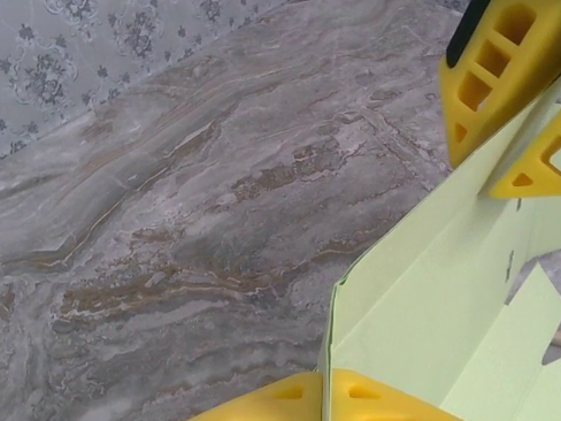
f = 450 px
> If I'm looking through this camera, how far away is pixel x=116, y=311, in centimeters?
32.0 centimeters
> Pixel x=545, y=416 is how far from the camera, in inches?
9.9 inches
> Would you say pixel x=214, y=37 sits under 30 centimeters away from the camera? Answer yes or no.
No
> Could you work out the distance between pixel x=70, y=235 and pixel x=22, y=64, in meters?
0.178 meters
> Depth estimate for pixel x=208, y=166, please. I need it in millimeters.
422 millimeters
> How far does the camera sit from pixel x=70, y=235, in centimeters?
36.7 centimeters
